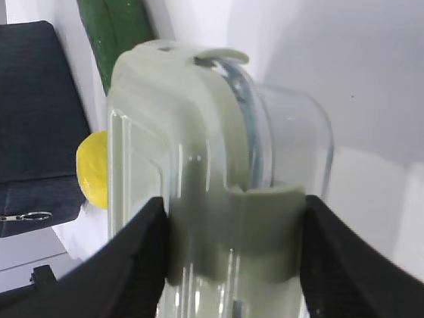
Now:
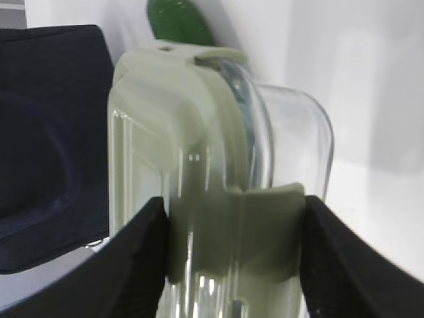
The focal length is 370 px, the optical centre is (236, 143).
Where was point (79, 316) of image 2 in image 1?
on the gripper
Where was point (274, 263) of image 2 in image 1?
moved
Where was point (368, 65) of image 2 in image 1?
[272, 69]
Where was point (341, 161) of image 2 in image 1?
hidden
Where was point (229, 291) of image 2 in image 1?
moved
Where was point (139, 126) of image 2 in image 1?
moved
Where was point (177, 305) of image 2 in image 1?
moved
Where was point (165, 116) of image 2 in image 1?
moved
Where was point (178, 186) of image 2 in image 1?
moved
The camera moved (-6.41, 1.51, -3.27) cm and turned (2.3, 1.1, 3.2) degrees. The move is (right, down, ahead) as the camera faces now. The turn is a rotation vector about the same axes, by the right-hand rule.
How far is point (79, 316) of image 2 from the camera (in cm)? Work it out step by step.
Match in image 1: it moves with the camera, so can't triangulate
Estimated depth ~ 6.2 cm
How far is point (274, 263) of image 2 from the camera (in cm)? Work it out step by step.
Match in image 1: it moved, so can't triangulate
Estimated depth ~ 10.1 cm
